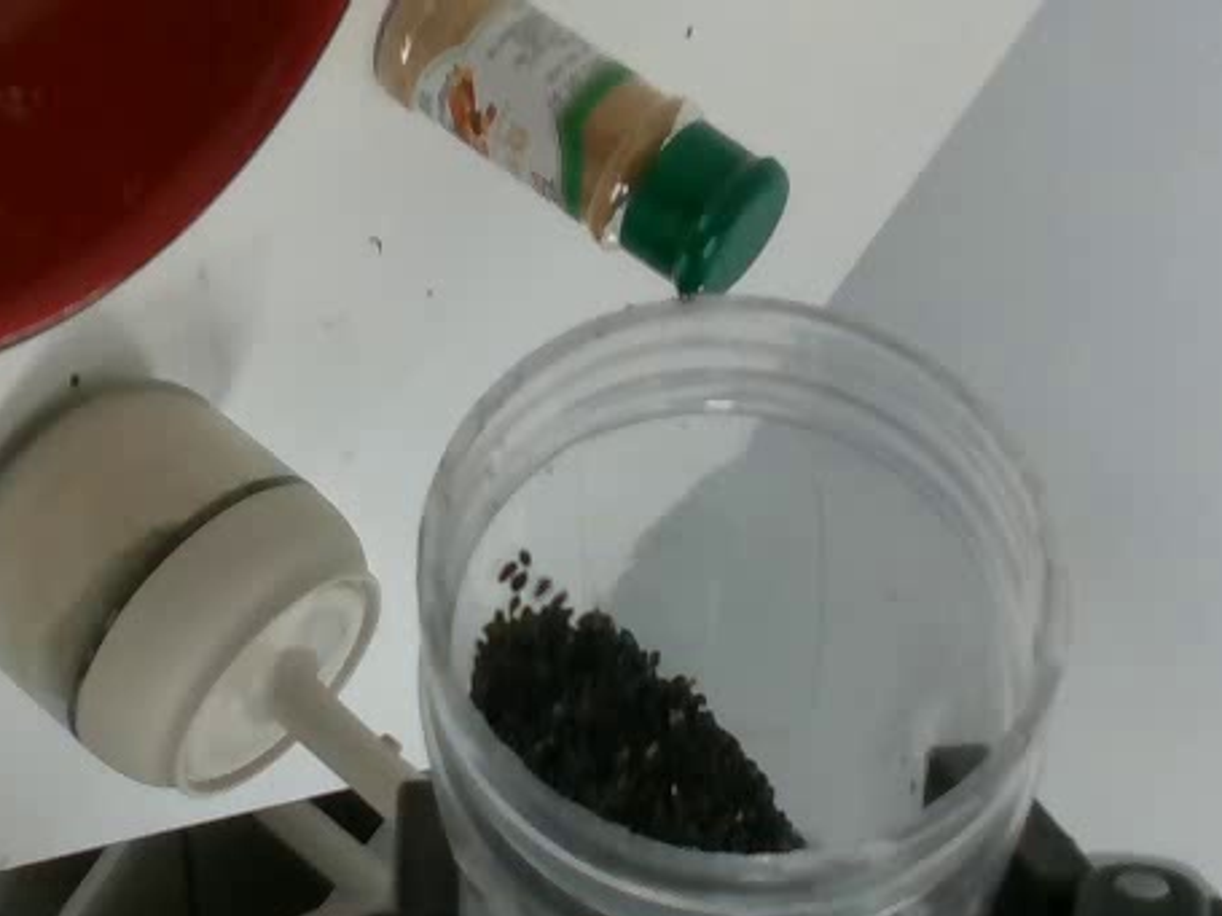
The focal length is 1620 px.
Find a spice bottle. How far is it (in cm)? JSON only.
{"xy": [621, 154], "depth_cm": 36.5}
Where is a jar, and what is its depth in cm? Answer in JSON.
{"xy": [788, 503], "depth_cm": 18.7}
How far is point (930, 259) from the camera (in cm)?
109.5
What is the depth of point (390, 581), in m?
0.625
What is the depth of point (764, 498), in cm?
18.7
